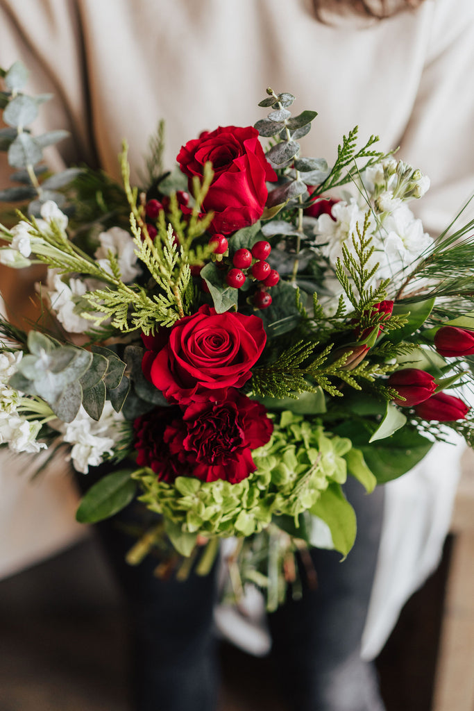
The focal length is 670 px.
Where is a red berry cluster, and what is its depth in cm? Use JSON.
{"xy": [249, 266], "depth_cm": 40.5}
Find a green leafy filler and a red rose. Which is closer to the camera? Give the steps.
Green leafy filler: pixel (260, 491), depth ≈ 46.4 cm
Red rose: pixel (207, 355), depth ≈ 37.5 cm
Comparison: 37.5 < 46.4
Answer: red rose
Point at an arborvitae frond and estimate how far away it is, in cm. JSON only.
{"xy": [360, 271], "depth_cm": 38.6}
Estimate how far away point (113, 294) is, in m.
0.381
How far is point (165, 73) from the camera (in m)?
0.584
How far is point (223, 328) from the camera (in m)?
0.383
